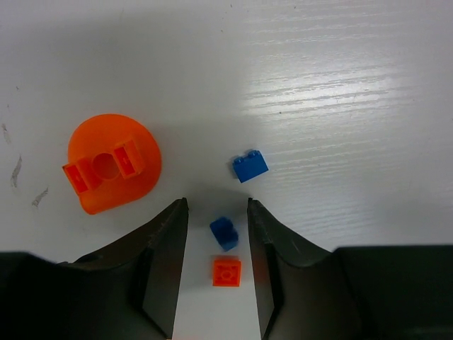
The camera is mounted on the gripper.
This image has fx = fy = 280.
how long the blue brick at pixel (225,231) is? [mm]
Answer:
18
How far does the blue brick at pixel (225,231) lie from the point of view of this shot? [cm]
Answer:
14.8
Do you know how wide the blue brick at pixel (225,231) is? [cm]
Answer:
1.2
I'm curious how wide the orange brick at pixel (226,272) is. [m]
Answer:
0.017
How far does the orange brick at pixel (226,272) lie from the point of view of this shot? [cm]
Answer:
16.2
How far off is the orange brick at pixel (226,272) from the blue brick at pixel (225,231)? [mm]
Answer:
30
